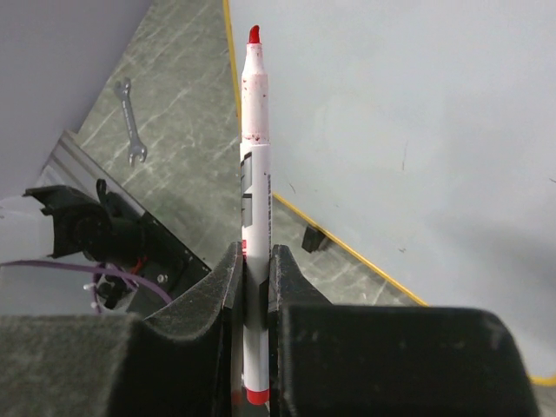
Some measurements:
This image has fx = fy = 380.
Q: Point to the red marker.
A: [254, 156]
